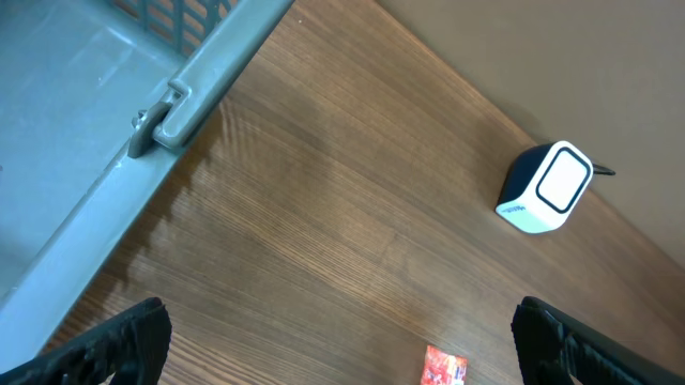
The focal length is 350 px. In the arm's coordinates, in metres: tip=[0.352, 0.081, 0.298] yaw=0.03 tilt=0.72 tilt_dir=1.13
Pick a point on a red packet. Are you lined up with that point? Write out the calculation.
Red packet: pixel (443, 367)
Where the gripper would land if lowered straight down: (235, 268)
Error right in the image ~ 0.275 m
Error up in the image ~ -0.131 m
Image right, in the arm's axes = (cos(yaw), sin(yaw)) = (cos(0.03), sin(0.03)) = (1.000, 0.030)
Image up, in the arm's axes = (-sin(yaw), cos(yaw)) = (-0.030, 1.000)
Move = error right * image right + error up * image up = 0.275 * (1.000, 0.030) + (-0.131) * (-0.030, 1.000) = (0.279, -0.123) m
Target = tip + move = (0.352, 0.081) + (0.279, -0.123) = (0.631, -0.042) m
Distance to move = sqrt(0.279**2 + (-0.123)**2) = 0.305 m
Lined up (within 0.02 m)? 0.305 >= 0.02, so no
